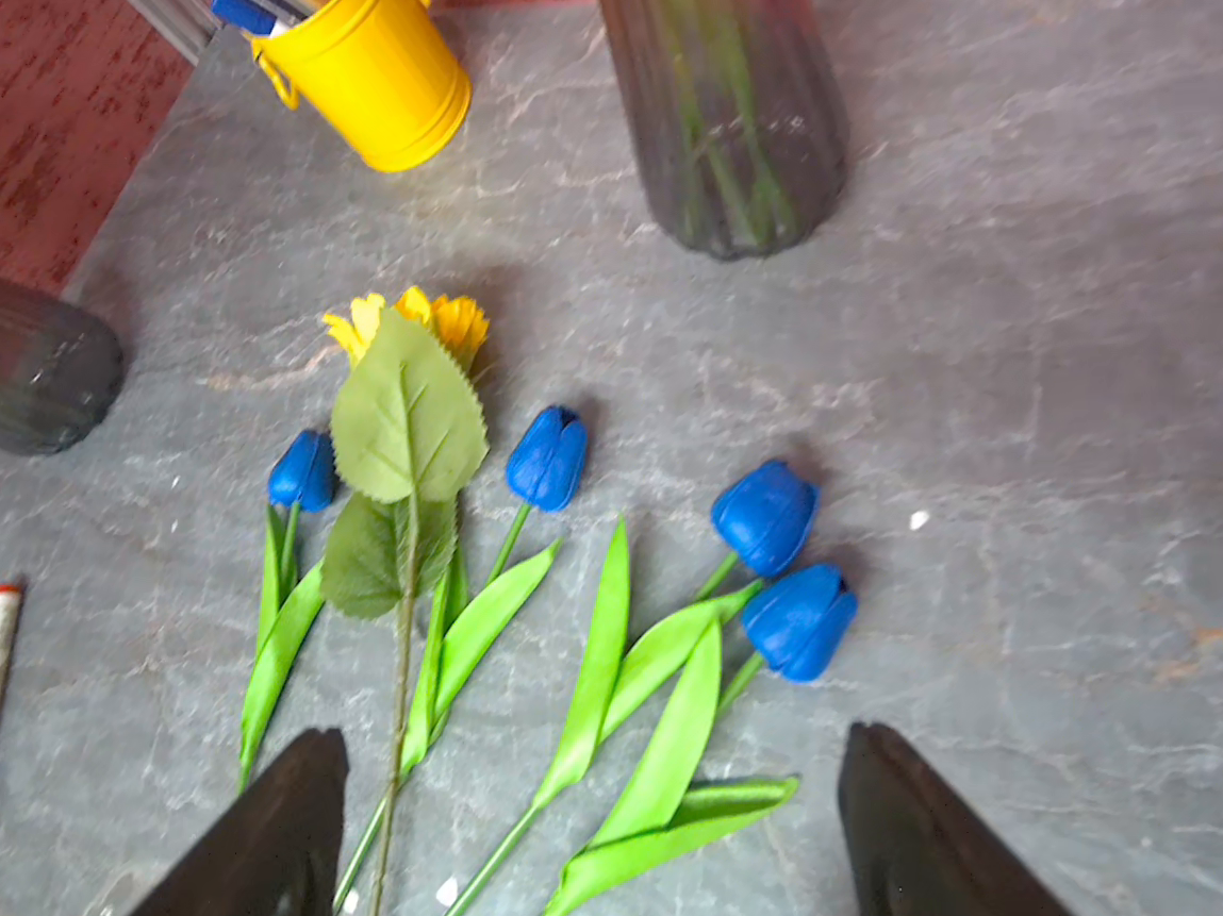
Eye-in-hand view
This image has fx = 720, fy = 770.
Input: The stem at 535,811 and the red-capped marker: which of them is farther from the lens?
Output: The red-capped marker.
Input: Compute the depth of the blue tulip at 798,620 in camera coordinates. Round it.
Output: 10 inches.
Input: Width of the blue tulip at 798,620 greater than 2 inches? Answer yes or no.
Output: No.
